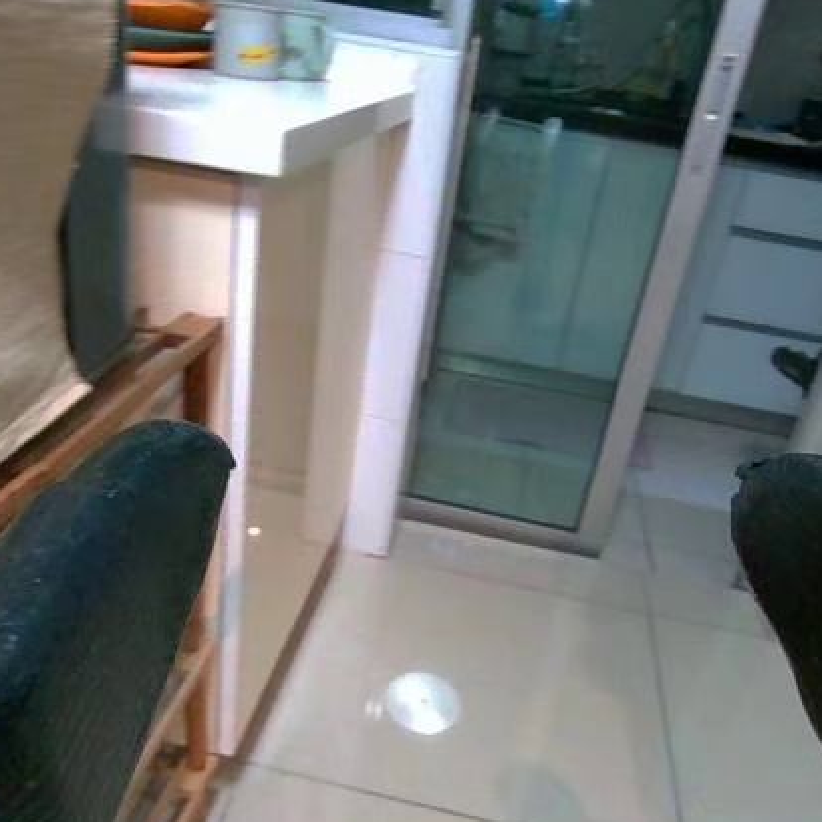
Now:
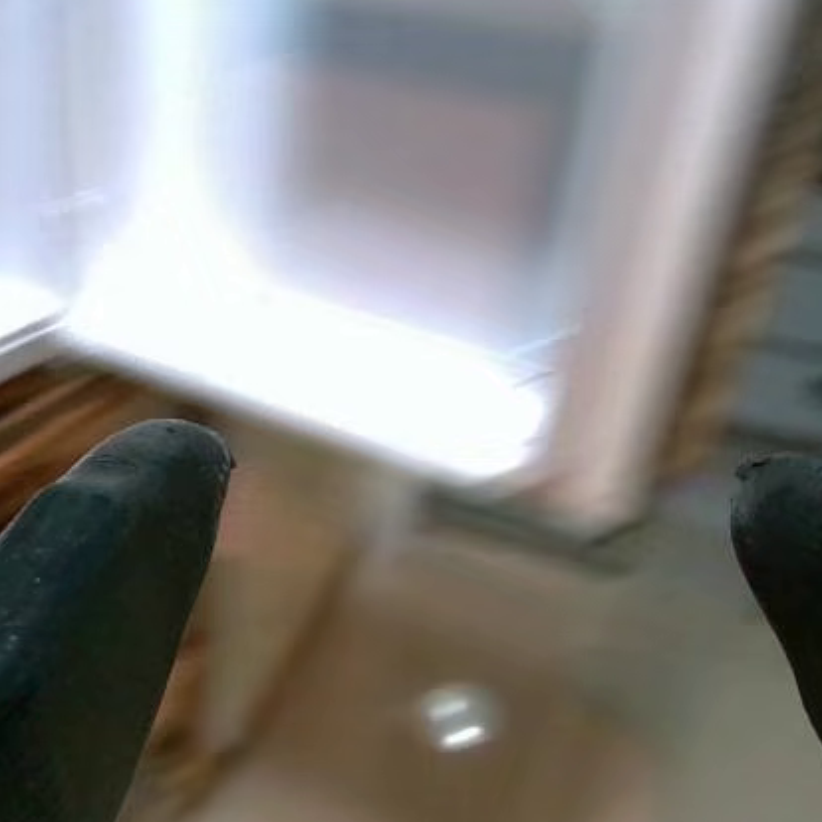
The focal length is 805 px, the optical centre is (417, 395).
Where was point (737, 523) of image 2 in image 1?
on the gripper
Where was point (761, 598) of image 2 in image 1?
on the gripper
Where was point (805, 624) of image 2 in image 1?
on the gripper
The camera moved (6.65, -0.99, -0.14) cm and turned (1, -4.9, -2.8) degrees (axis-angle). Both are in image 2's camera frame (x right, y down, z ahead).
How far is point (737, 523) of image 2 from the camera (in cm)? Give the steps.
In image 1: it moves with the camera, so can't triangulate
Estimated depth ≈ 10.2 cm
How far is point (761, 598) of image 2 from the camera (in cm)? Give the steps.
In image 1: it moves with the camera, so can't triangulate
Estimated depth ≈ 9.7 cm
